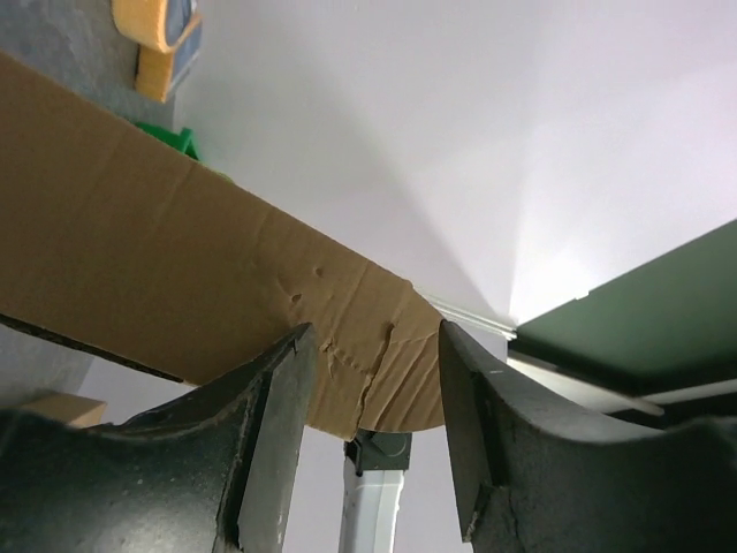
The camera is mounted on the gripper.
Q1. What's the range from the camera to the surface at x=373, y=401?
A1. roughly 0.167 m

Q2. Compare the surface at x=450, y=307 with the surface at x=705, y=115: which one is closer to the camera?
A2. the surface at x=705, y=115

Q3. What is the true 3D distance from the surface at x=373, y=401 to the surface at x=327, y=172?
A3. roughly 0.711 m

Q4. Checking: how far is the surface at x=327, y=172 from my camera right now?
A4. roughly 0.830 m

